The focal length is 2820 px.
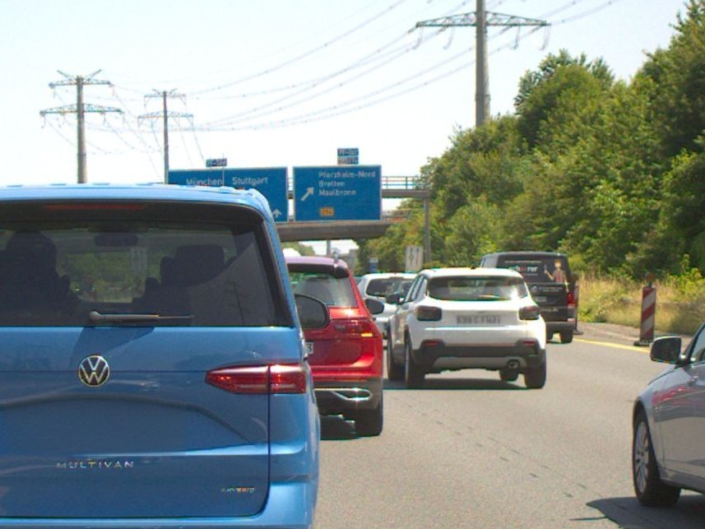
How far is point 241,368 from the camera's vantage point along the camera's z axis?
37.8 feet

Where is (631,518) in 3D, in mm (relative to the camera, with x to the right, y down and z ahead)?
(1677, 1521, 17084)

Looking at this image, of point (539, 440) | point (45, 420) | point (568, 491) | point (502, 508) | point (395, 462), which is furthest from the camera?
point (539, 440)

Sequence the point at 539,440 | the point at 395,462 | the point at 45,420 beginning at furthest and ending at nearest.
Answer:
the point at 539,440, the point at 395,462, the point at 45,420

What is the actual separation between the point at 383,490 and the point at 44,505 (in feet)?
25.8

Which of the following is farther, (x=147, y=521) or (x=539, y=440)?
(x=539, y=440)

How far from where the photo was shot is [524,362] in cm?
3529

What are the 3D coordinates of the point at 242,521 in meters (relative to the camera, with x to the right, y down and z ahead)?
(-0.45, 1.05, 11.55)

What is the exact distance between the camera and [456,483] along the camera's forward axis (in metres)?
19.8

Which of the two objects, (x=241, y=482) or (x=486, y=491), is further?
(x=486, y=491)

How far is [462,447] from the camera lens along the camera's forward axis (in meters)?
24.3

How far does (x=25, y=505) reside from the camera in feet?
37.6

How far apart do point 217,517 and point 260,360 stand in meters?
0.66

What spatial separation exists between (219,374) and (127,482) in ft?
1.89

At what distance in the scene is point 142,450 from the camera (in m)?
11.5

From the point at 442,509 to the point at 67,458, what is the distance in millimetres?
6551

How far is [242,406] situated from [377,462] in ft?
33.2

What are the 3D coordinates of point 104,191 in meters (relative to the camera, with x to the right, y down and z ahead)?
(-1.06, -0.31, 11.99)

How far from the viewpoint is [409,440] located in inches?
973

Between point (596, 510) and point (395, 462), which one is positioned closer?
point (596, 510)

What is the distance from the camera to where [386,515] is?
1734 cm

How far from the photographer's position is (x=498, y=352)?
35.3 meters

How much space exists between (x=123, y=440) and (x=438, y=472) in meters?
9.51
